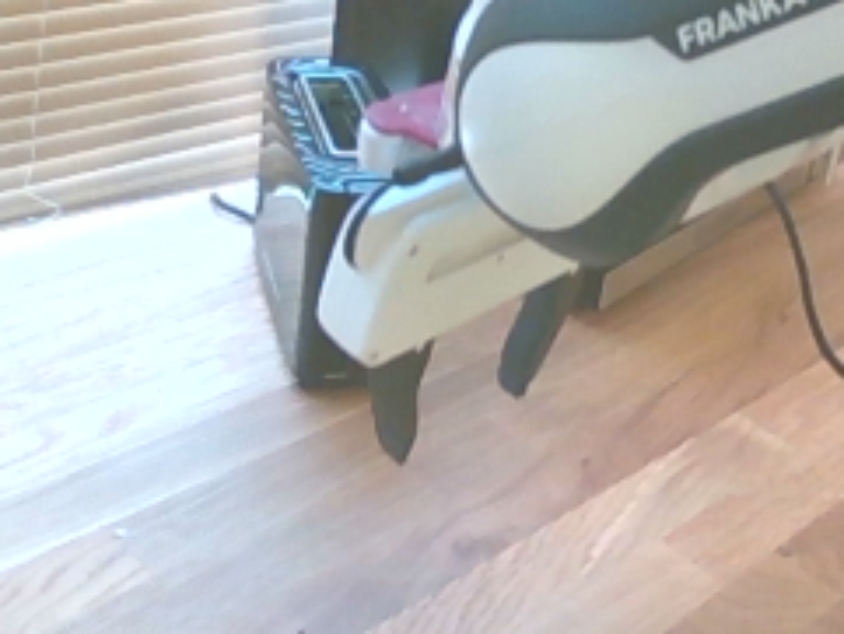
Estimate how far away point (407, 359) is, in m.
0.645
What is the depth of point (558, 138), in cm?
44.9
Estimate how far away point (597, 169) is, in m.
0.447
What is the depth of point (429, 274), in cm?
61.0
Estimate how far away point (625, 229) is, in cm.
45.7
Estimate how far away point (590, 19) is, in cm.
44.3
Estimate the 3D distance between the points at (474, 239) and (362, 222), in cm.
6.5
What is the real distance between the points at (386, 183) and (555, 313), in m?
0.185
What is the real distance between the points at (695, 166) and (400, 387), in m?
0.274
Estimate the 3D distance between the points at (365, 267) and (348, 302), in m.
0.021
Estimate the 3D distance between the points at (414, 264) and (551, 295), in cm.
14.1
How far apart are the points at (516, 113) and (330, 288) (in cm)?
18.4
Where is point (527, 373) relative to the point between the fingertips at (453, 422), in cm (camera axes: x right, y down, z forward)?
3.9, -2.4, 1.1
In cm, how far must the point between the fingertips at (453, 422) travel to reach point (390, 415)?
6.3
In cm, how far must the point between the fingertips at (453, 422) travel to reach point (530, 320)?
6.8
